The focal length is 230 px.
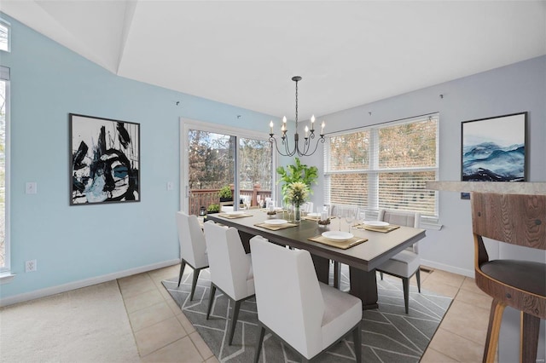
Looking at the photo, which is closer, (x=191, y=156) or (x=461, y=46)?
(x=461, y=46)

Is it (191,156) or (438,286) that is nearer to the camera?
(438,286)

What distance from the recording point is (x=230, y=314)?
214cm

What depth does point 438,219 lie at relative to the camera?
127 inches

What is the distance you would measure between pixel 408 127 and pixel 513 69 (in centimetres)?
121

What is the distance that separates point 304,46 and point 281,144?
2.77 meters

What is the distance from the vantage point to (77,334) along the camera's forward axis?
1.89 m

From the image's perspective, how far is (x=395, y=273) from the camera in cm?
219

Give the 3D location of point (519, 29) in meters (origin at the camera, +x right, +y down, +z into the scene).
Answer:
(2.19, -1.35, 2.07)

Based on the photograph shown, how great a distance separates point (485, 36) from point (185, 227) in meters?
3.35

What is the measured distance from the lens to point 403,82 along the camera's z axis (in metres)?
3.12

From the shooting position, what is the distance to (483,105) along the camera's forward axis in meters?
2.86

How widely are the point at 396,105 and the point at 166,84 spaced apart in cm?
341

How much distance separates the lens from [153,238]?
325cm

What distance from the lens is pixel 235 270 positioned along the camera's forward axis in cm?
171

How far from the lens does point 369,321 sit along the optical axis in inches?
80.4

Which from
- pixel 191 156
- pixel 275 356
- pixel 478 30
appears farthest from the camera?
pixel 191 156

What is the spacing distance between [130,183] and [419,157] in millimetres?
4053

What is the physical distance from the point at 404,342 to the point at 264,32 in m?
2.81

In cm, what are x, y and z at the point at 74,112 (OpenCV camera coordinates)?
(-225, -79, 265)

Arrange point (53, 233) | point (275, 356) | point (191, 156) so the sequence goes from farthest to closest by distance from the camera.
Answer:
point (191, 156) → point (53, 233) → point (275, 356)

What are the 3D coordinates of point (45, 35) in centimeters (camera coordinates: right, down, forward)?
(-239, -154, 246)

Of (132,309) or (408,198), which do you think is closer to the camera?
(132,309)
